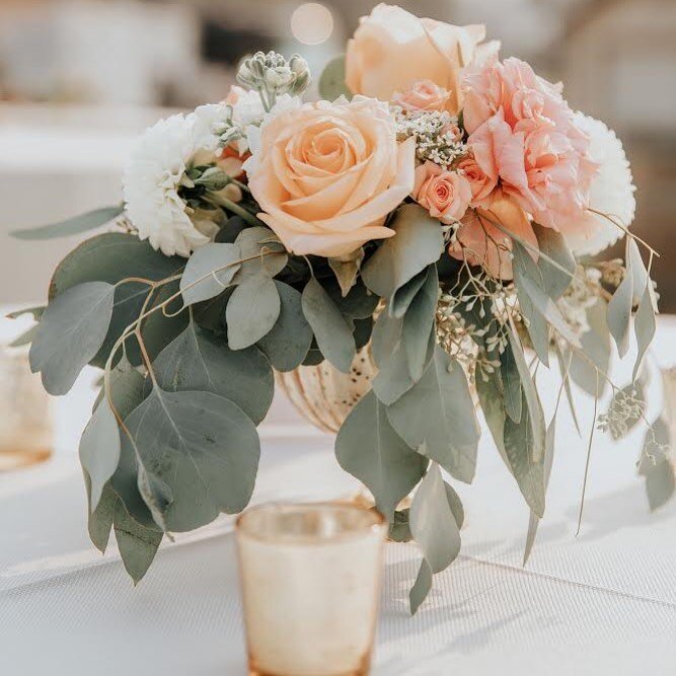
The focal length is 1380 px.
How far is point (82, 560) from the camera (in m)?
0.74
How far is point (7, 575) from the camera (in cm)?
72.2
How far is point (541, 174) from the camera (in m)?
0.69
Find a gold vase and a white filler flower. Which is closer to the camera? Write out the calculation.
Gold vase: at (328, 389), depth ≈ 80.0 cm
White filler flower: at (165, 181), depth ≈ 72.6 cm
Depths: 72.6 < 80.0
Answer: white filler flower
